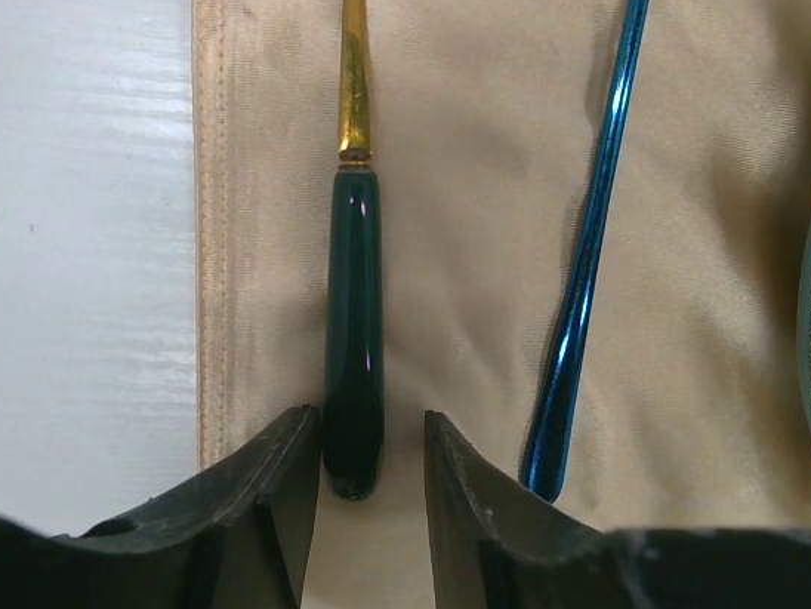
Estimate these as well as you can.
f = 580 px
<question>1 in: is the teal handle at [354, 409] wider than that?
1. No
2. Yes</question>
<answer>1</answer>
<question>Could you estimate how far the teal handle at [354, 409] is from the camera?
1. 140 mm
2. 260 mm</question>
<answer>1</answer>
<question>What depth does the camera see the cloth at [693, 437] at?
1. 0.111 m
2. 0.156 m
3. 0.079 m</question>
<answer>2</answer>
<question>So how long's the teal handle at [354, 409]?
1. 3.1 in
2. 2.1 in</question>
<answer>1</answer>
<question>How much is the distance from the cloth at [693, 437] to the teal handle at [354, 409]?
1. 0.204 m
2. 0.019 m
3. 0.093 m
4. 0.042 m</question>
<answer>3</answer>
